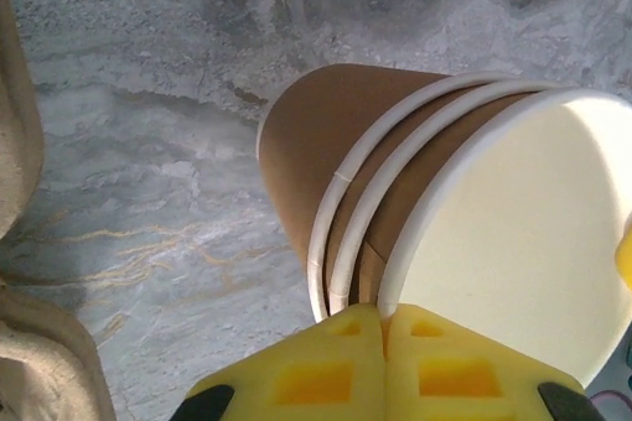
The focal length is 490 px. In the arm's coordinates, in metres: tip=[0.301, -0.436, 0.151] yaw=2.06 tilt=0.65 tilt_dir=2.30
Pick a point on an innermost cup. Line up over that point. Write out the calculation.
Innermost cup: pixel (524, 214)
Spot straight below the gripper: (333, 290)
Error right in the image: about 0.068 m
Error up in the image: about -0.001 m
Image right, in the arm's axes = (cos(yaw), sin(yaw)) = (cos(2.06), sin(2.06)) = (-0.470, 0.883)
Image up, in the arm's axes = (-sin(yaw), cos(yaw)) = (-0.883, -0.470)
Move = error right * image right + error up * image up = 0.068 * (-0.470, 0.883) + (-0.001) * (-0.883, -0.470) = (-0.031, 0.061) m
Goal = tip + move = (0.301, -0.436) + (-0.031, 0.061) = (0.270, -0.375) m
Length of the move = sqrt((-0.031)^2 + 0.061^2) = 0.068 m
Lined up before the move (within 0.02 m)? 0.068 >= 0.02, so no
